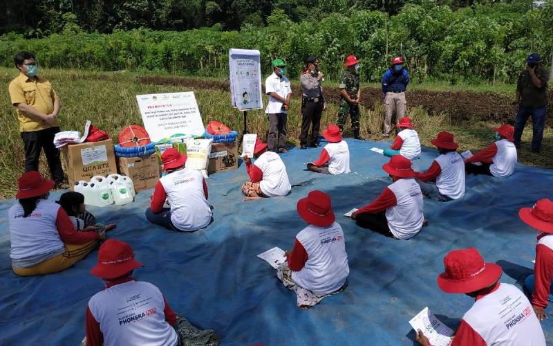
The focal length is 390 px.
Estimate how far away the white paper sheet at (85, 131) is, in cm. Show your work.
Edge pixels: (89, 120), (81, 143)
Real span ≈ 36.7 cm
Span in pixels = √((89 − 81)² + (143 − 120)²) = 24 px
Distance from the camera = focal length × real span / span in pixels = 390 × 36.7 / 24 = 596.4 cm
